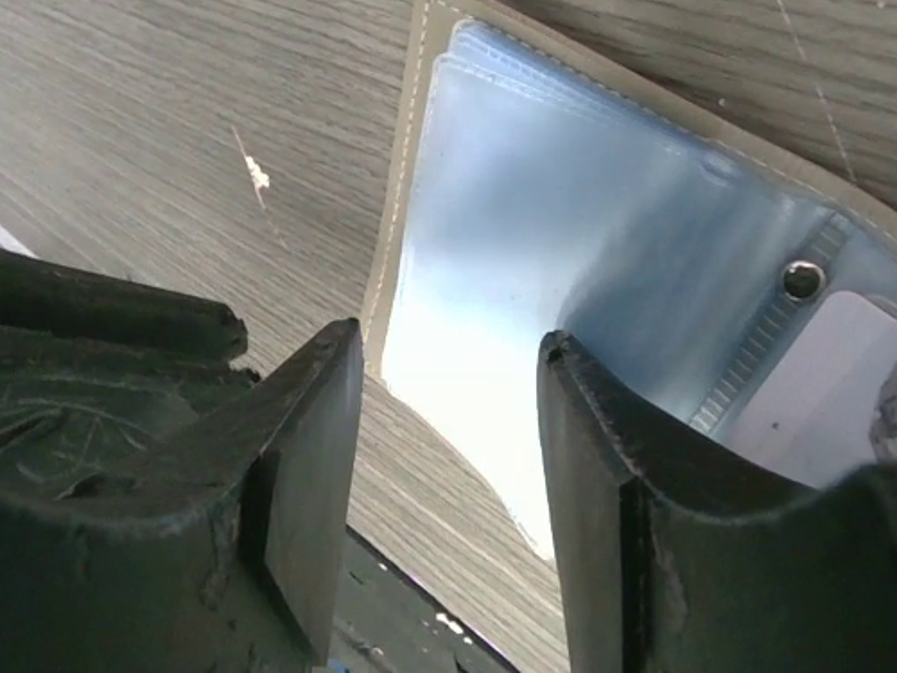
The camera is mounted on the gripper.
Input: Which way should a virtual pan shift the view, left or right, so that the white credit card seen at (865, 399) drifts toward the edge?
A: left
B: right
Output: A
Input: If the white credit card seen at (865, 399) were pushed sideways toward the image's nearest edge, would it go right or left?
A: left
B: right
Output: B
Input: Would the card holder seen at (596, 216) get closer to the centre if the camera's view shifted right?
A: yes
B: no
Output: A
